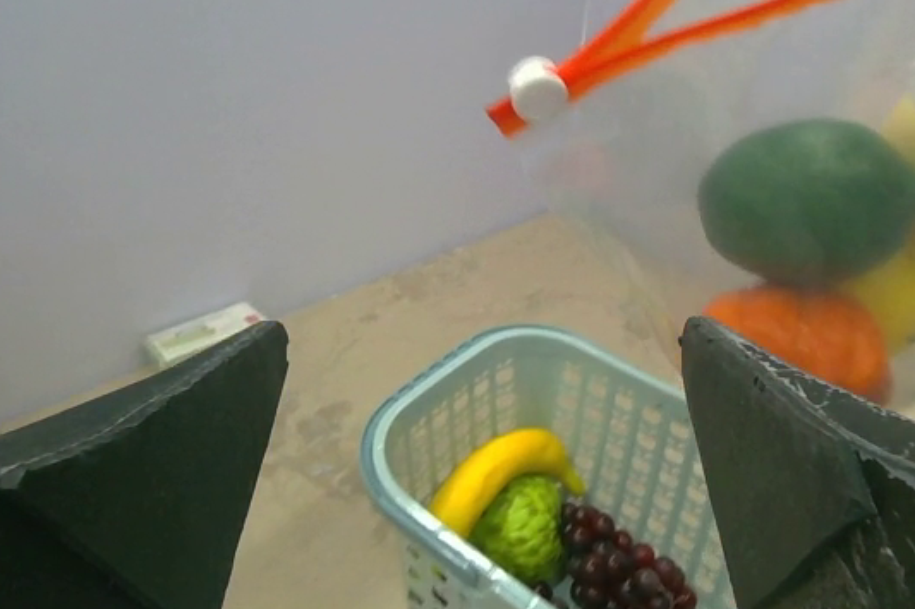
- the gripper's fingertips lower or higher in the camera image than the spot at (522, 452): Higher.
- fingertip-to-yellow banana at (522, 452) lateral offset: 1.2 cm to the right.
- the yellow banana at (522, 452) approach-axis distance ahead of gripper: 12.3 cm.
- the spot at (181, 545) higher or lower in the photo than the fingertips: Lower.
